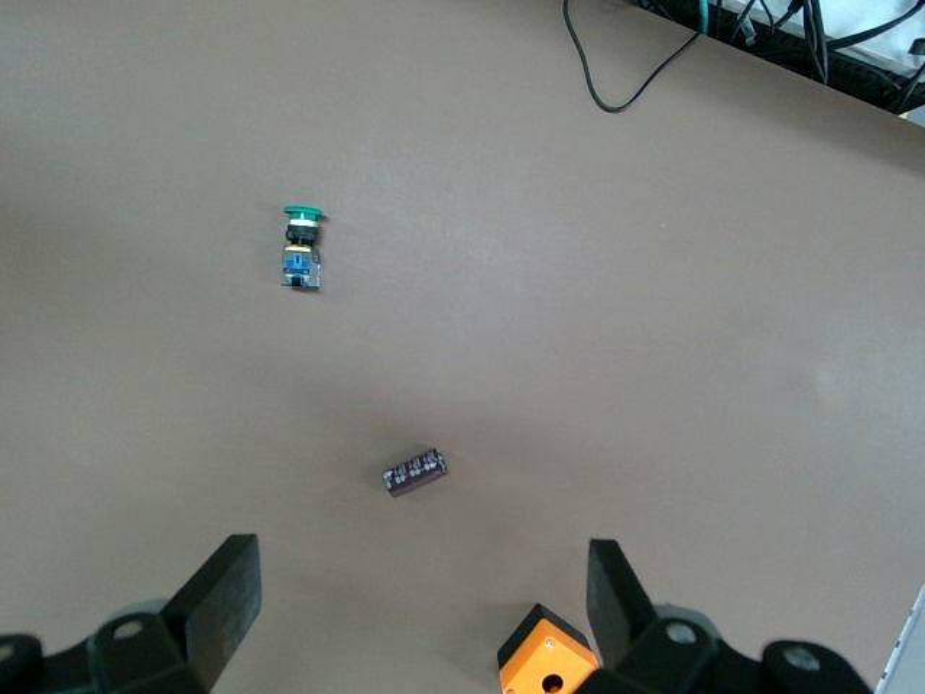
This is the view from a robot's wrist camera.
| lateral gap from the fingertips to the green-capped button | 0.144 m left |
| TCP lateral offset to the dark block | 0.037 m left |
| forward gap from the fingertips along the tool axis to the dark block | 0.400 m |
